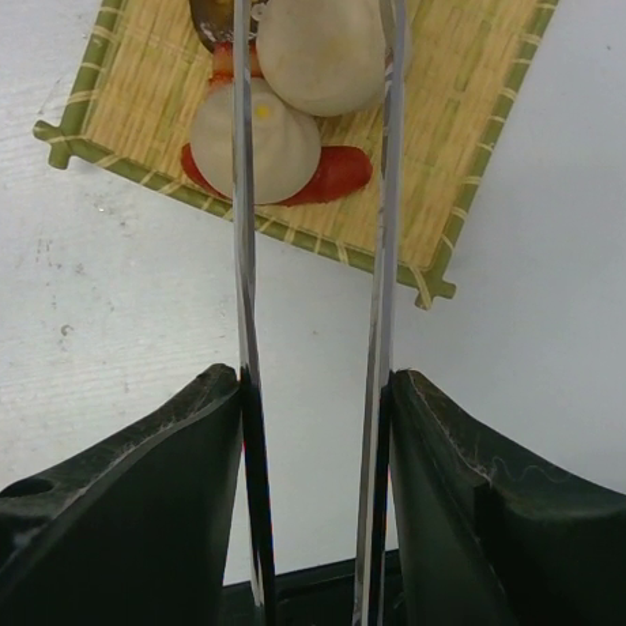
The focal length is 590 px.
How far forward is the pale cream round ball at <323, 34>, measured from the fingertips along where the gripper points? 0.147m
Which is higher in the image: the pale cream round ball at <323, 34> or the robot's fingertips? the pale cream round ball at <323, 34>
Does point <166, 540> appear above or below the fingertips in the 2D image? below
